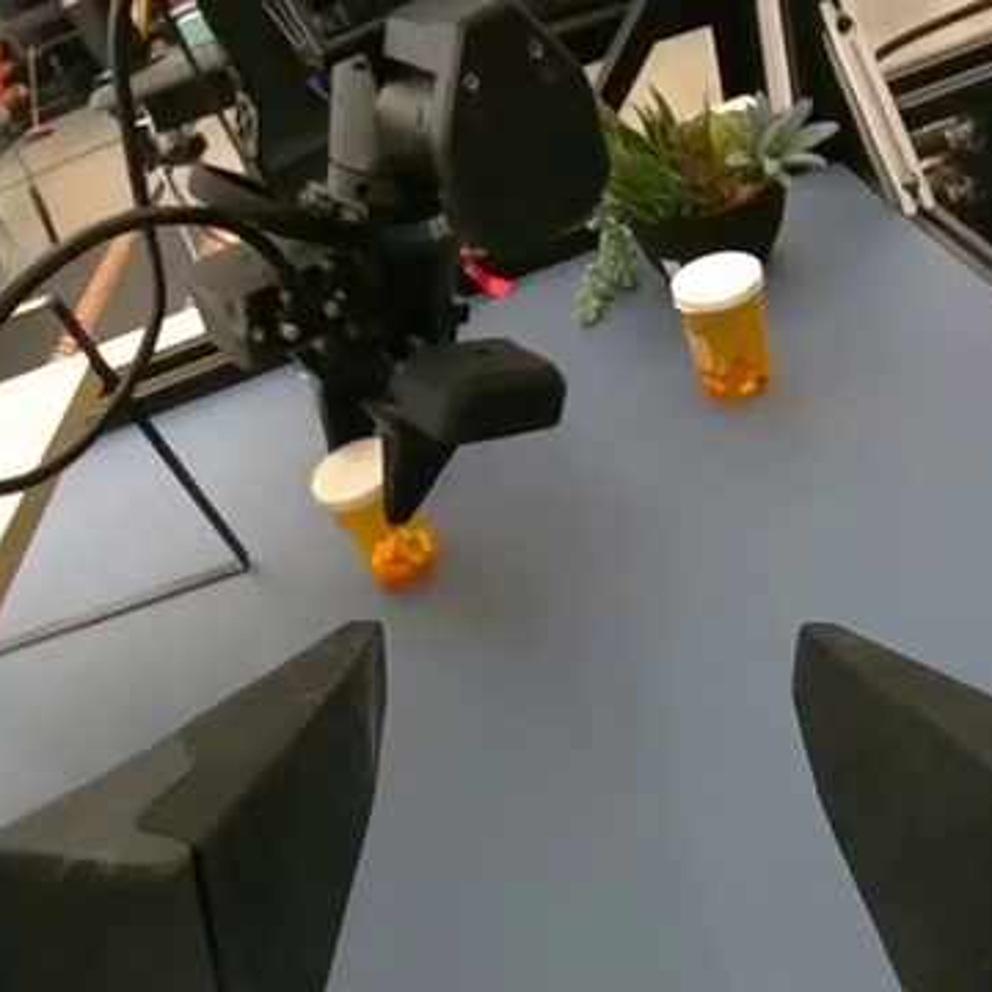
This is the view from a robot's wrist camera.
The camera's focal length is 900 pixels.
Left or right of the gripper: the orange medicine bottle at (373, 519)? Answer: The orange medicine bottle at (373, 519)? left.
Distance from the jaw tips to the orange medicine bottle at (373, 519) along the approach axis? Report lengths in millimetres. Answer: Still 303 mm.
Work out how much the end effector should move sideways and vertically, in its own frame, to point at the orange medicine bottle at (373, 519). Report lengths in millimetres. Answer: The gripper should go 78 mm to the left and 97 mm down.
